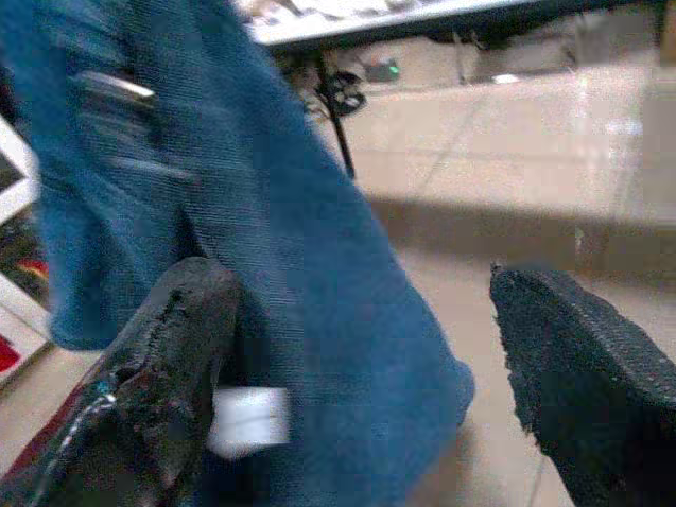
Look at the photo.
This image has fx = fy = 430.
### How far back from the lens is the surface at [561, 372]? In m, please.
0.075 m or so.

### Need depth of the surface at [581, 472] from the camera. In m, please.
The depth is 0.072 m.

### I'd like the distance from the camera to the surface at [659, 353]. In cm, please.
That's 6.6 cm.

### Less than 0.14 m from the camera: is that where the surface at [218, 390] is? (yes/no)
yes

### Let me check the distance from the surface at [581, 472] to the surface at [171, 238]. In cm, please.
I'd say 9.5 cm.

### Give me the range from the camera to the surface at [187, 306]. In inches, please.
Roughly 3.0 in.

